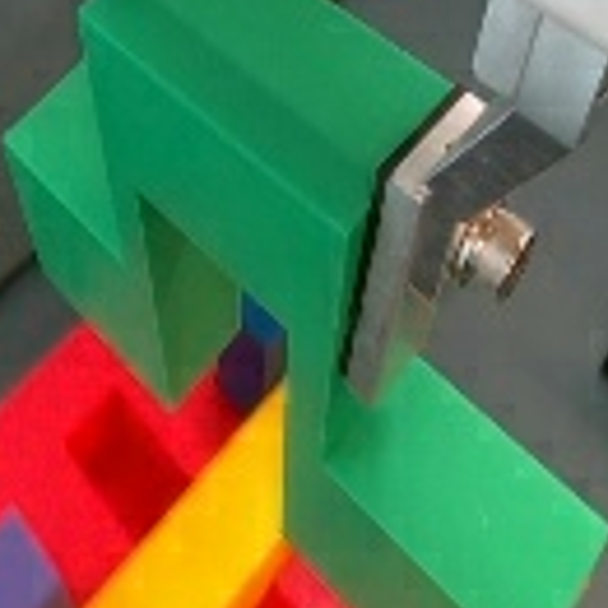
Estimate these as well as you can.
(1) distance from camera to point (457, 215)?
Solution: About 11.1 centimeters.
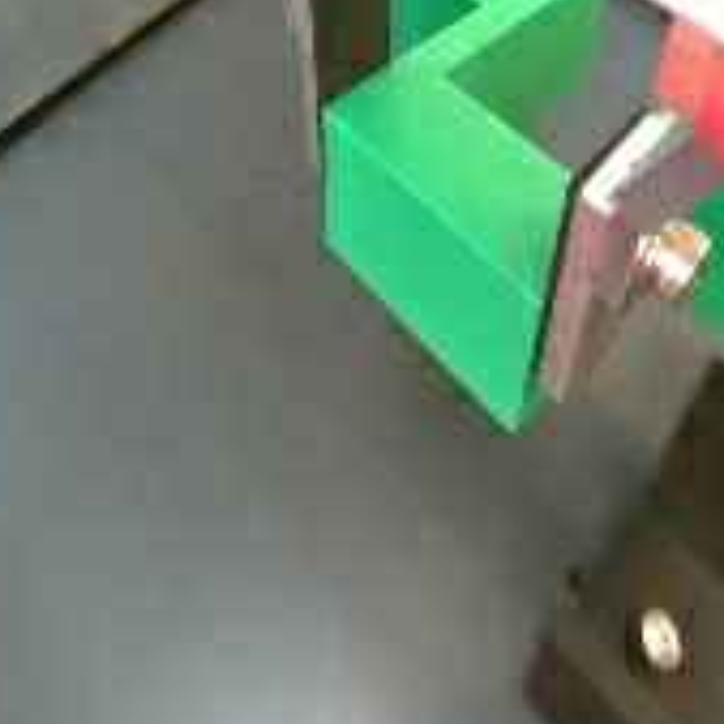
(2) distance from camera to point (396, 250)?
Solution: About 15.7 centimeters.
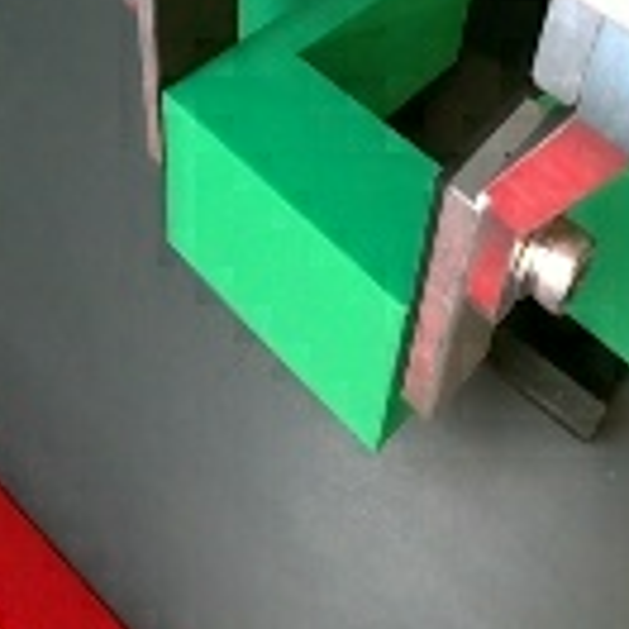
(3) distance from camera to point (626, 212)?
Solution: About 16.5 centimeters.
